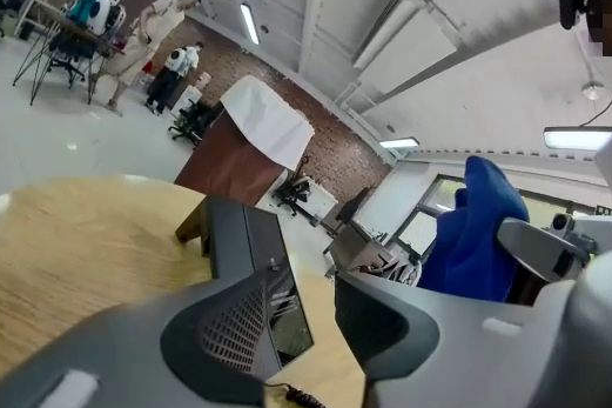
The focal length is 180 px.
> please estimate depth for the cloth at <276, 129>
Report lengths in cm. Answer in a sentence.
It's 73.6 cm away.
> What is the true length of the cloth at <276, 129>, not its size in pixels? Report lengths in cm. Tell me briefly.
43.6 cm.
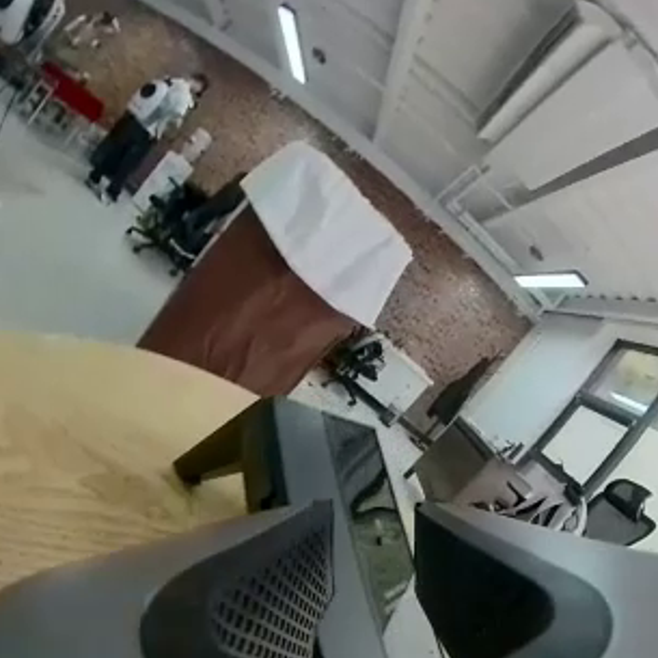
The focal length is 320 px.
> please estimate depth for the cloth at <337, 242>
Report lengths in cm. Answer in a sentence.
It's 70.5 cm away.
